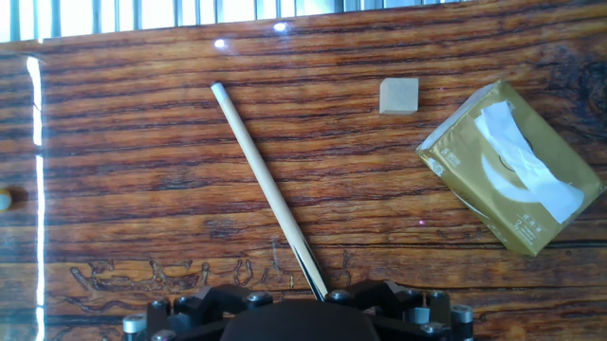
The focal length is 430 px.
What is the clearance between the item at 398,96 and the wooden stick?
4.8 inches
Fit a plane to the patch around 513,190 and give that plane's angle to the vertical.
57°
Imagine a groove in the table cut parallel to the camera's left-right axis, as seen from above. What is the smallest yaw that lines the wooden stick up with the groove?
63°
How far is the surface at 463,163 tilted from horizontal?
5°
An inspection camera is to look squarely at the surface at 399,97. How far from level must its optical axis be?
89°
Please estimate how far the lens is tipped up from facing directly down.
0°
